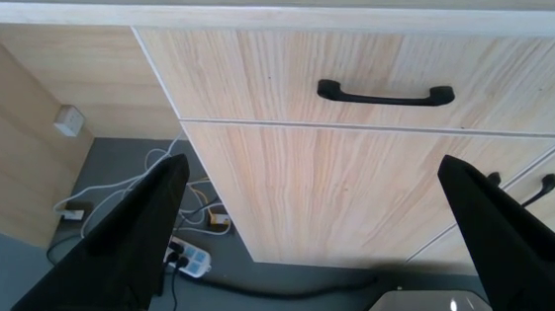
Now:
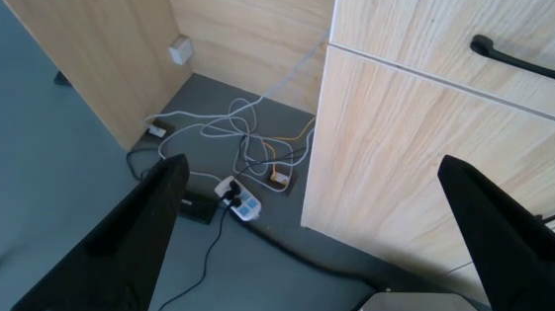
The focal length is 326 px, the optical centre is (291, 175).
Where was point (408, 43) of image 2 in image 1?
[257, 102]
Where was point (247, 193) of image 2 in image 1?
[191, 247]
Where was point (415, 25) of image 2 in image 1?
[253, 86]
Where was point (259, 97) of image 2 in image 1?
[172, 141]
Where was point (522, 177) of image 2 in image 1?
[428, 181]
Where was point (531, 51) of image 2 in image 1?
[379, 83]
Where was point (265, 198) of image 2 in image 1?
[212, 246]
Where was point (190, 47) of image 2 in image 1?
[79, 115]
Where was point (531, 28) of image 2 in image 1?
[368, 63]
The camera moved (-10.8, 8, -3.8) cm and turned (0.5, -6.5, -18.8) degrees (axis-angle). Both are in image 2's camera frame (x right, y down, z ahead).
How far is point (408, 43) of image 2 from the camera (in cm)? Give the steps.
Same point in image 1: (257, 102)
Lens distortion: small
Corrected for the turn = (257, 102) rotated by (-0.5, 6.5, 18.8) degrees = (318, 104)
Parallax in x = 318 - 408 = -90 px
Pixels from centre = 318 - 291 = 27 px
Depth = (focal length × move right - pixels from centre × move ahead) / parallax = (326 × (-10.8) - 27 × (-3.8)) / (-90) = (-3520.8 - (-102.6)) / (-90) = -3418.2 / (-90) = 38.0 cm
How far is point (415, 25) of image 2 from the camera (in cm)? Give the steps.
Same point in image 1: (253, 86)
Lens distortion: small
Corrected for the turn = (253, 86) rotated by (-0.5, 6.5, 18.8) degrees = (320, 88)
Parallax in x = 320 - 415 = -95 px
Pixels from centre = 320 - 291 = 29 px
Depth = (focal length × move right - pixels from centre × move ahead) / parallax = (326 × (-10.8) - 29 × (-3.8)) / (-95) = (-3520.8 - (-110.2)) / (-95) = -3410.6 / (-95) = 35.9 cm
